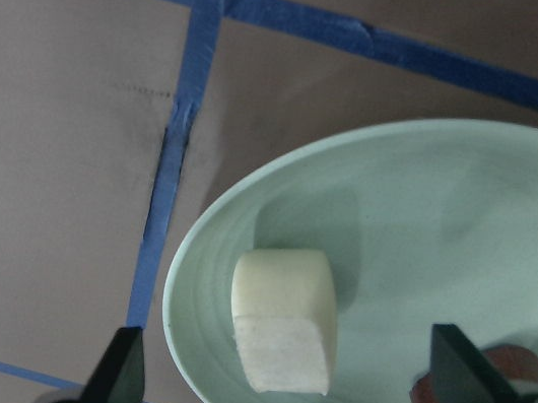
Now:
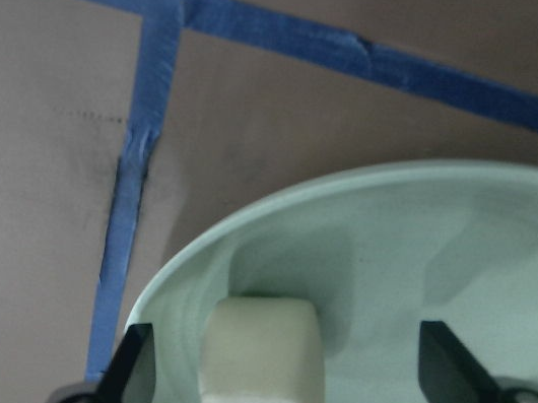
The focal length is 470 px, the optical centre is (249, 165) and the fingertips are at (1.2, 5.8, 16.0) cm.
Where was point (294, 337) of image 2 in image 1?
[313, 274]
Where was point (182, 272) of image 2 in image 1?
[217, 222]
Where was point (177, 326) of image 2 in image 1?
[209, 279]
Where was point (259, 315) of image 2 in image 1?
[281, 258]
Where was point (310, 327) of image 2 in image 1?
[324, 268]
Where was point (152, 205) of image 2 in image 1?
[191, 170]
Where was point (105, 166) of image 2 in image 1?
[153, 135]
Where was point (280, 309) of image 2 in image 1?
[300, 253]
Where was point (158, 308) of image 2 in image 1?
[196, 257]
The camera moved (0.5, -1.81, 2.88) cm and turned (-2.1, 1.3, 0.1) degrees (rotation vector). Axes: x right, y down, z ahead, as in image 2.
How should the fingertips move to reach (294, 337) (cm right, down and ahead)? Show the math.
Match in image 1: (313, 274)
Lens distortion: small
With the camera's turn undone = (313, 274) rotated by (2.1, -1.3, -0.1) degrees = (302, 256)
Disparity in y = 256 - 337 = -81 px
Pixels from centre = 256 - 165 = 91 px
Depth = (focal length * move down - pixels from centre * move ahead) / disparity = (470 * (-1.81) - 91 * 2.88) / (-81) = (-850.7 - 262.08) / (-81) = -1112.78 / (-81) = 13.7 cm
Right of the camera = (x - centre x) * depth / focal length = (294 - 249) * 13.7 / 470 = 1.3 cm
Down from the camera = (y - centre y) * depth / focal length = (337 - 165) * 13.7 / 470 = 5.0 cm
Offset = (right, down, depth) - fingertips = (1.3, 5.0, 13.7) - (1.2, 5.8, 16.0) = (0.1, -0.8, -2.3) cm
Would the fingertips close on that exact spot? maybe
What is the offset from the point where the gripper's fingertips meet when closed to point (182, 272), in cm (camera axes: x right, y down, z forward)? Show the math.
Match in image 1: (217, 222)
Lens distortion: small
With the camera's turn undone = (217, 222) rotated by (2.1, -1.3, -0.1) degrees = (206, 205)
Disparity in y = 205 - 272 = -67 px
Pixels from centre = 205 - 165 = 40 px
Depth = (focal length * move down - pixels from centre * move ahead) / disparity = (470 * (-1.81) - 40 * 2.88) / (-67) = (-850.7 - 115.2) / (-67) = -965.9 / (-67) = 14.4 cm
Right of the camera = (x - centre x) * depth / focal length = (182 - 249) * 14.4 / 470 = -2.1 cm
Down from the camera = (y - centre y) * depth / focal length = (272 - 165) * 14.4 / 470 = 3.3 cm
Offset = (right, down, depth) - fingertips = (-2.1, 3.3, 14.4) - (1.2, 5.8, 16.0) = (-3.3, -2.5, -1.6) cm
Would the fingertips close on that exact spot? no
